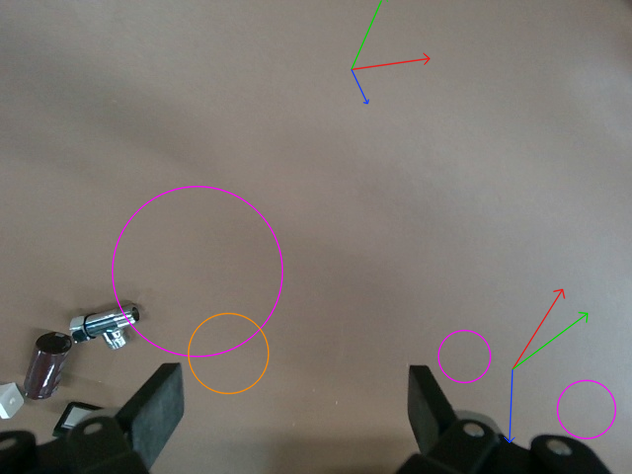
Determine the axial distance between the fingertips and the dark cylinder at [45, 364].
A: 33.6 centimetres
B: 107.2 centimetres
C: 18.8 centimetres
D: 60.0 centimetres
C
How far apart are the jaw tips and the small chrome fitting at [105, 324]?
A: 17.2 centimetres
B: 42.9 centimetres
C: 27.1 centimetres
C
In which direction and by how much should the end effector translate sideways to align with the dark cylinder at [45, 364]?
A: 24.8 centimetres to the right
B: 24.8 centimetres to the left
B
